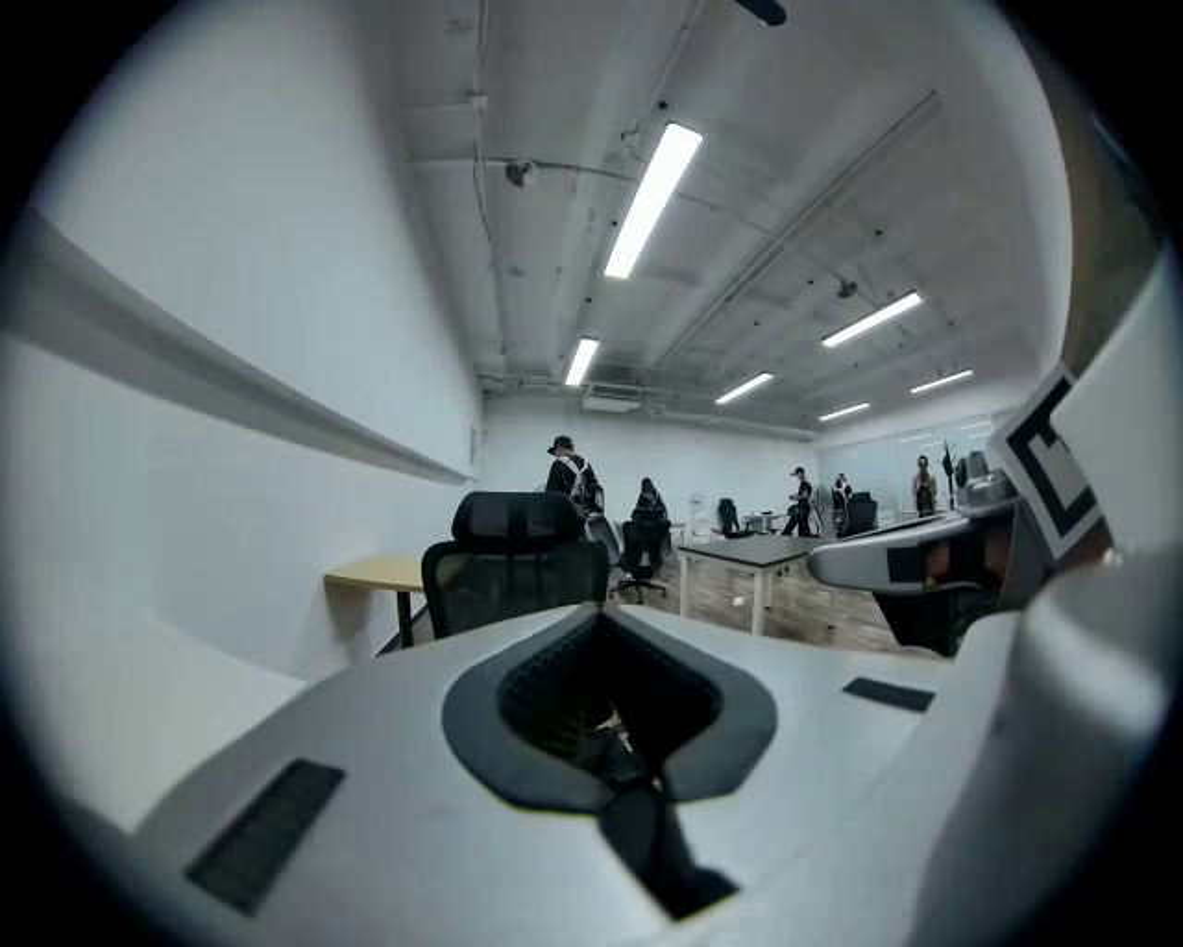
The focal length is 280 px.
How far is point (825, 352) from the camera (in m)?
3.683
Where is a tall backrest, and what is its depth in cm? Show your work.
Pixel: (520, 553)
Endpoints: (423, 573), (582, 536)
Size in the image = √((582 - 423)² + (573 - 536)²) = 163 px
Real size ≈ 44.0 cm
Distance from the camera = focal length × real size / size in the image = 280 × 44.0 / 163 = 75.6 cm
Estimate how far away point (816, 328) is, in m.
3.160
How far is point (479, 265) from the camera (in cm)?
201.3
